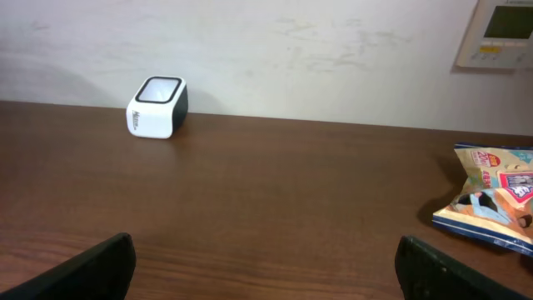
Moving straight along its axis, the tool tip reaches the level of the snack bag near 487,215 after 19.0 cm.
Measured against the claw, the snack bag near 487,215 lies right.
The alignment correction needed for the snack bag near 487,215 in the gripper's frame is 26.7 cm right and 13.5 cm down.
